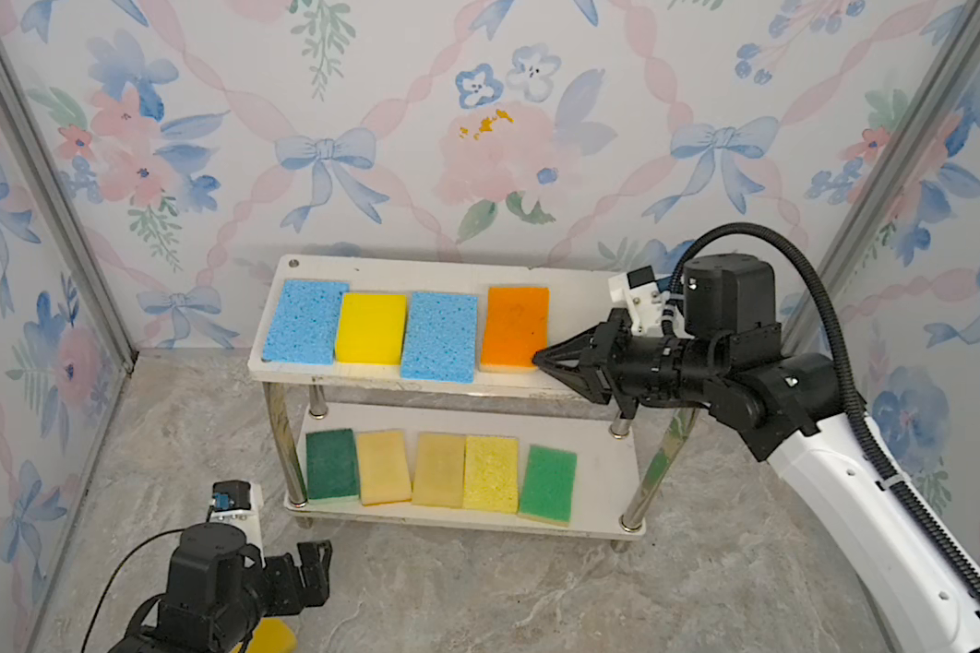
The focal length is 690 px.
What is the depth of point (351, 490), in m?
0.950
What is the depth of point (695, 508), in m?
1.036
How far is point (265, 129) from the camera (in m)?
0.953
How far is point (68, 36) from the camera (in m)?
0.854
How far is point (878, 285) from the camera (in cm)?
102.6
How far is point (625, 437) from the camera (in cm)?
103.4
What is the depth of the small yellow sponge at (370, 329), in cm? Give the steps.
Actual span ≈ 7.4 cm
Edges: (336, 329), (404, 329)
Span in the image = 404 - 336 = 68 px
Distance = focal length · actual span / span in the image = 690 · 7.4 / 68 = 75.1 cm
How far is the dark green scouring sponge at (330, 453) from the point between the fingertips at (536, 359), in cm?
38.8
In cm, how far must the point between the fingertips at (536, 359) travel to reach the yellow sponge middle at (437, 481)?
30.3
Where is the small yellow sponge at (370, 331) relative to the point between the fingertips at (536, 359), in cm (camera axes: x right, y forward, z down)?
-17.5, 2.8, -3.3
